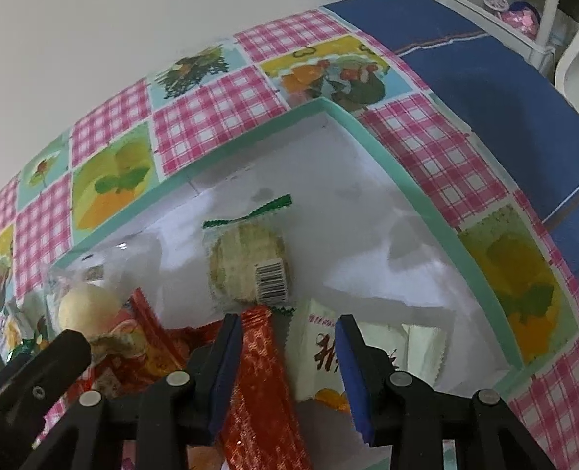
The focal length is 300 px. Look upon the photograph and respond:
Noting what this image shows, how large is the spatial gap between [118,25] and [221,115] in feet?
0.645

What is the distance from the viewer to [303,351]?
0.155m

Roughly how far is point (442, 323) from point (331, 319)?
7.0 centimetres

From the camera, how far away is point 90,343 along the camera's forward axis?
11.9 cm

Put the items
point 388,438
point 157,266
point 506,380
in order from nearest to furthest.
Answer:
point 388,438 → point 506,380 → point 157,266

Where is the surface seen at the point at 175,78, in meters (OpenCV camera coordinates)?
(-0.133, -0.185, 0.302)

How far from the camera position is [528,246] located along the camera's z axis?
16.8 centimetres

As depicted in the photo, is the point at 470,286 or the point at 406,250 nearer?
the point at 470,286

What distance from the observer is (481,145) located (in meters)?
0.207

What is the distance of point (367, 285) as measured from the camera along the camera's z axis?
0.181 m

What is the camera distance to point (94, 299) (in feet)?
0.563

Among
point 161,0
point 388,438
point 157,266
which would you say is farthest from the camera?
point 161,0

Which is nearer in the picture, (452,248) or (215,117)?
(452,248)

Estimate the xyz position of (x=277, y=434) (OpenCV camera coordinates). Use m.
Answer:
(-0.006, 0.110, 0.140)

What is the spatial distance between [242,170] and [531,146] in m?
0.258

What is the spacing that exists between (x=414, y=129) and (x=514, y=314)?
6.39 inches

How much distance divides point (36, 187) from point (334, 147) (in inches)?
14.76

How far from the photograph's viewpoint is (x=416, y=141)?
219 mm

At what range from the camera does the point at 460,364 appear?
0.486 feet

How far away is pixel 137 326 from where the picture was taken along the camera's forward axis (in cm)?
14.4

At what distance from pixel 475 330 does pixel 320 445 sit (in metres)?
0.117

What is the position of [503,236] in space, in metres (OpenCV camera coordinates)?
(0.153, 0.000, 0.175)

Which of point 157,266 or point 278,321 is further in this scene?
point 157,266
